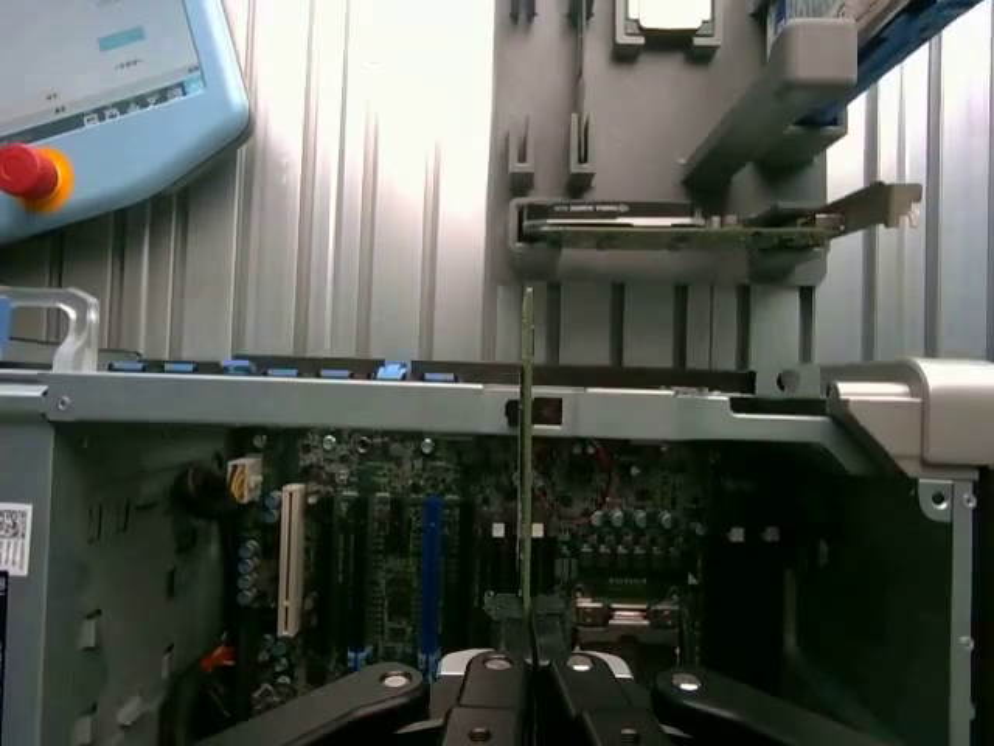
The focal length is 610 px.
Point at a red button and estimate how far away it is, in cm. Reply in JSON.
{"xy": [28, 174], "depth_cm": 33.0}
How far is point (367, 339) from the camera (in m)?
0.381
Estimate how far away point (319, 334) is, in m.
0.381
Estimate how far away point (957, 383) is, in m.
0.215
